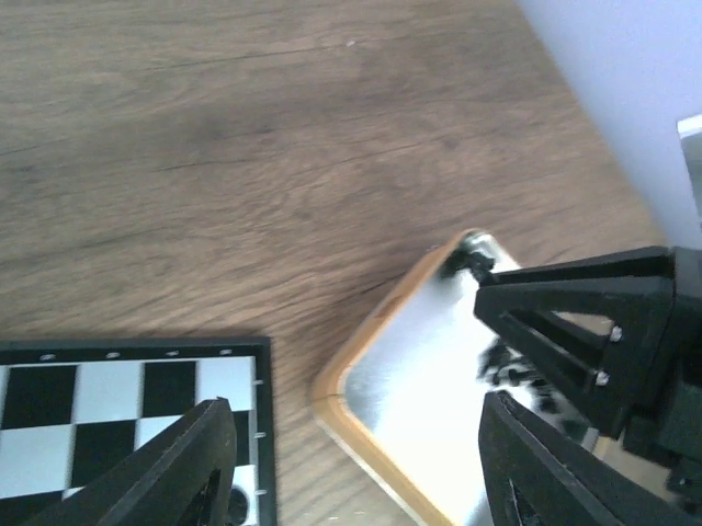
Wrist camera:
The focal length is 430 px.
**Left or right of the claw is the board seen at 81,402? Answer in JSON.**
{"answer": "left"}

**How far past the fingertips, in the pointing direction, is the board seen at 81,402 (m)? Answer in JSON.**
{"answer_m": 0.108}

